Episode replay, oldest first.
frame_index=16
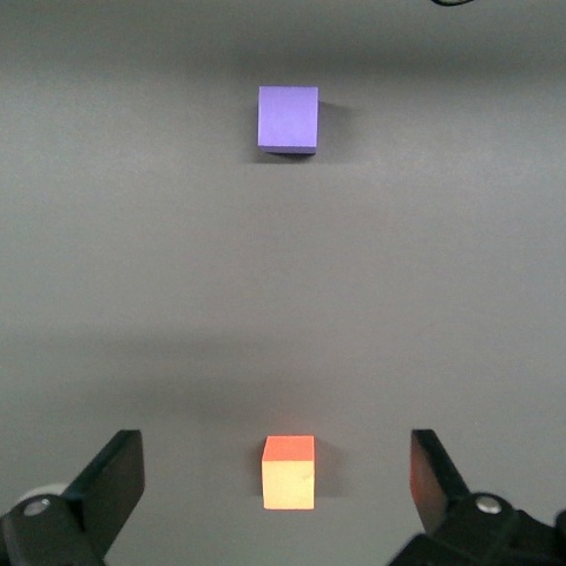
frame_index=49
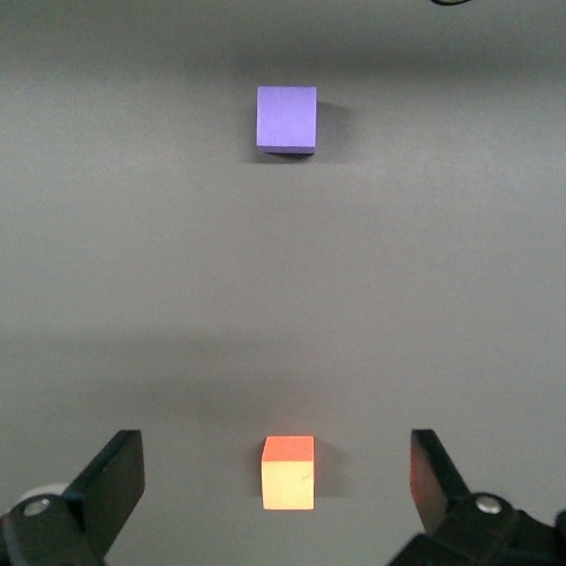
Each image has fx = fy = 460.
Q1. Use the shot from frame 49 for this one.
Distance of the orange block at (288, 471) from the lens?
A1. 53.4 cm

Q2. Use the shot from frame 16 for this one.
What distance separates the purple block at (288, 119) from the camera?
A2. 47.3 cm

